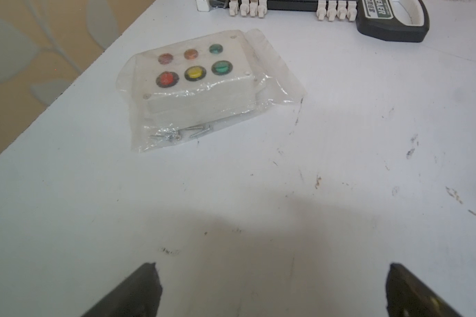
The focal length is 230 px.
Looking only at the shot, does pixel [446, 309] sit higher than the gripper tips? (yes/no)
No.
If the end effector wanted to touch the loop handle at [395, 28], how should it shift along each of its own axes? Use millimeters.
right by 133; up by 81; forward by 213
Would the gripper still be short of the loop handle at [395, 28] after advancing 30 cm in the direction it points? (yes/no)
No.
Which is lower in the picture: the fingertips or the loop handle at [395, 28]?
The fingertips.
